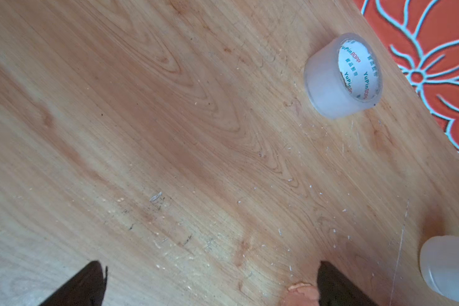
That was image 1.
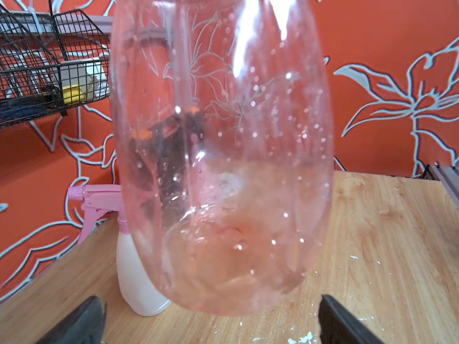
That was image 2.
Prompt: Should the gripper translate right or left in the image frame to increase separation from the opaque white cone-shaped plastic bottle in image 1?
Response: left

